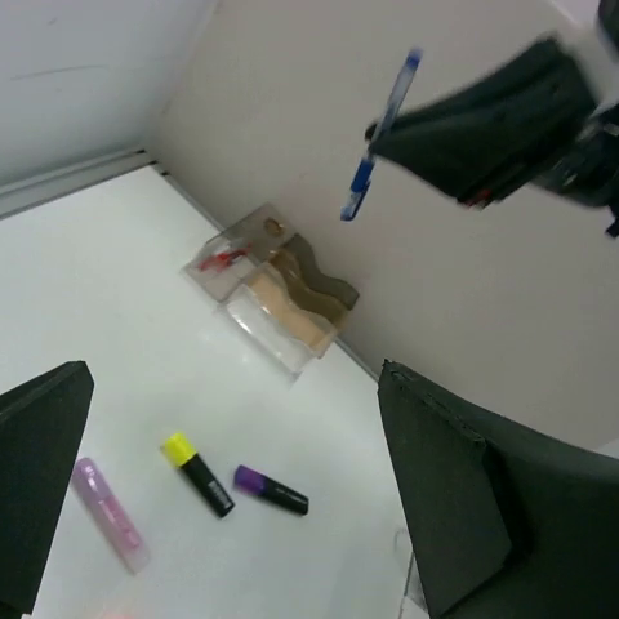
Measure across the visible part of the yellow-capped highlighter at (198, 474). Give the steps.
Physical span ~ 10.3 cm
Opposite edges: (169, 438), (227, 511)
Apparent span = sqrt((227 - 169)**2 + (511 - 438)**2) = 93 px
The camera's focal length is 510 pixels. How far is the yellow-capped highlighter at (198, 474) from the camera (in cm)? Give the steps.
Distance from the camera = focal length * physical span / apparent span = 510 * 10.3 / 93 = 56.5 cm
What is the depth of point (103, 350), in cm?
59.9
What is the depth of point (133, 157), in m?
0.913
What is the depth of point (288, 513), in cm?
61.0
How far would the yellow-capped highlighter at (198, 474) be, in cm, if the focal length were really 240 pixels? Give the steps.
Distance from the camera = focal length * physical span / apparent span = 240 * 10.3 / 93 = 26.6 cm
